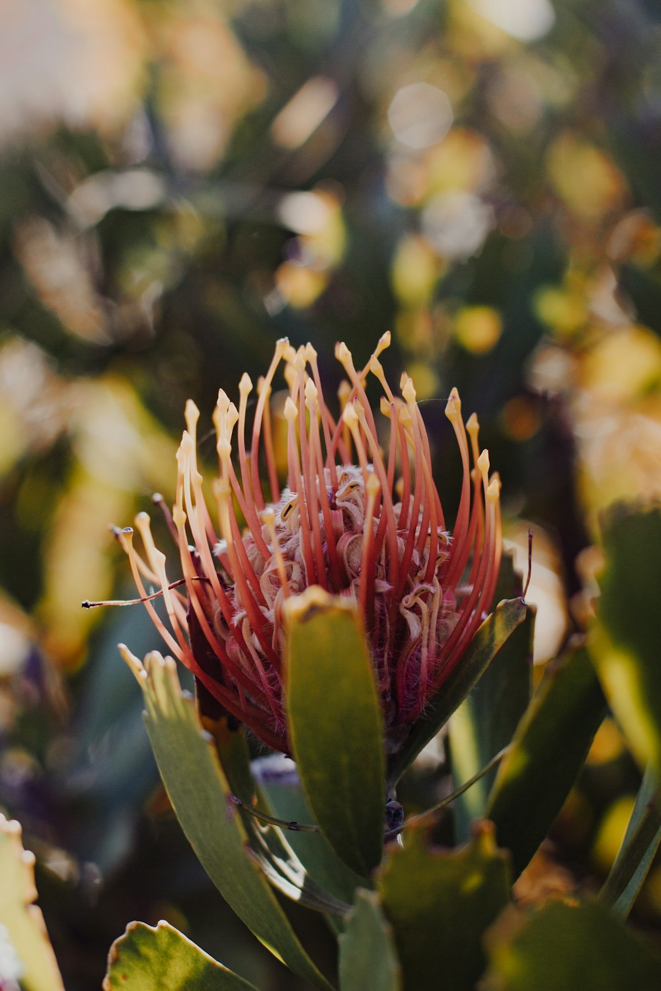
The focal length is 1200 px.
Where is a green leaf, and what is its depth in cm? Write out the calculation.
Location: (337, 725)
Endpoints: (315, 586), (361, 873)
Apparent size = sqrt((361 - 315)^2 + (873 - 586)^2) = 291 px
True size: about 7.0 cm
Depth = focal length * true size / apparent size = 1200 * 7.0 / 291 = 28.9 cm
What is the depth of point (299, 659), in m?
0.28
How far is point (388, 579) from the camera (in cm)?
33.0
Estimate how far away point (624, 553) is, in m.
0.26
